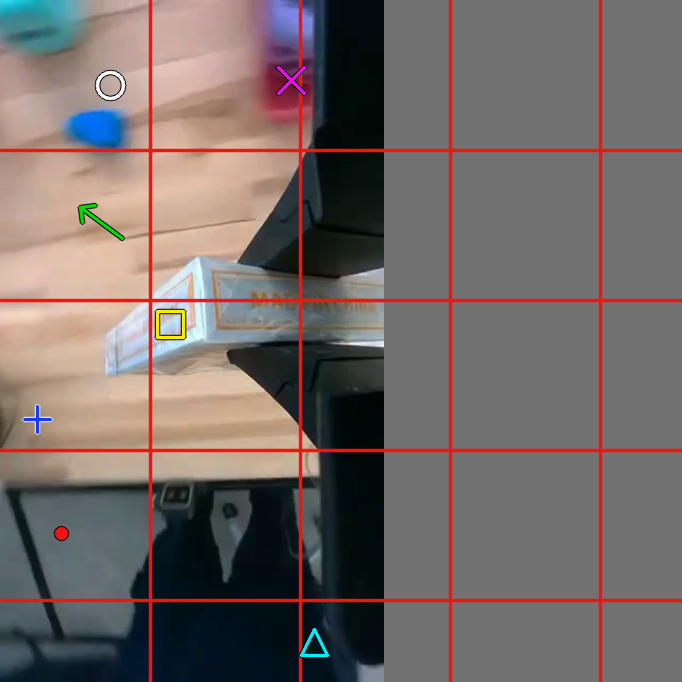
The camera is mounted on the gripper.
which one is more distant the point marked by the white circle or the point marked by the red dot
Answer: Between the point marked by the white circle and the point marked by the red dot, the greater distance from the camera belongs to the point marked by the red dot.
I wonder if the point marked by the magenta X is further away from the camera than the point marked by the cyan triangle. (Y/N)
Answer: N.
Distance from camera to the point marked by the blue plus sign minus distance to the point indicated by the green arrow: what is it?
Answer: The camera's distance to the point marked by the blue plus sign is greater than its distance to the point indicated by the green arrow by 10.4 cm.
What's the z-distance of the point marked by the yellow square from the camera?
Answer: The camera is separated from the point marked by the yellow square by 8.8 cm.
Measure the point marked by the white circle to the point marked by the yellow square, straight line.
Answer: The real-world distance between the point marked by the white circle and the point marked by the yellow square is approximately 42.3 cm.
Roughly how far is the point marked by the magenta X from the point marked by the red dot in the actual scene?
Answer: The direct distance between the point marked by the magenta X and the point marked by the red dot works out to 199.2 cm.
